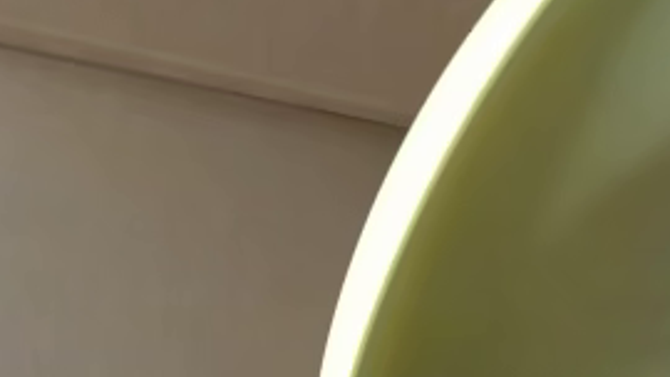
Operator: Where along the depth axis is the point at (581, 348), counting from the camera? Measure in mm. Digits only.
Robot: 114
Operator: Who's farther from the camera here, the point at (222, 221) or the point at (586, 355)?
Robot: point at (222, 221)
Operator: Give me the depth of the point at (321, 169). Measure in mm. Digits only.
Robot: 913
Operator: What is the direct line distance between the point at (264, 23) and the point at (222, 221)? Measure in mm. Digits only.
Robot: 212
Operator: depth of the point at (264, 23)
Measure in mm. Digits only.
Robot: 769
Operator: What distance separates the point at (284, 207) from the point at (321, 169)? Measure in mm. Digits only.
Robot: 69
